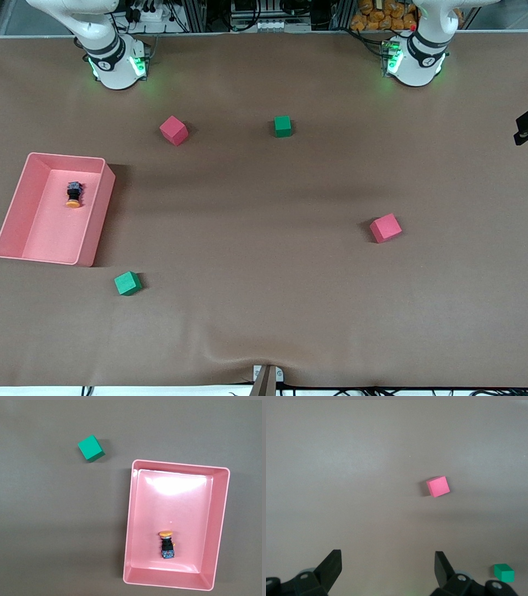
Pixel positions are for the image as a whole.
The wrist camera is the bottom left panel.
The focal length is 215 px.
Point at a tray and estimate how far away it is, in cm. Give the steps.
Position in the image: (130, 529)
Edges: (170, 587), (181, 463)
Size in the image = √((181 - 170)² + (587 - 463)²) = 124 px
Physical size ≈ 32.6 cm
Distance = focal length × physical size / size in the image = 215 × 32.6 / 124 = 56.5 cm
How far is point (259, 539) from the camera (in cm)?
64.2
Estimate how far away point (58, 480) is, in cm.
62.9
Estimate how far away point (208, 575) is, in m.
0.596
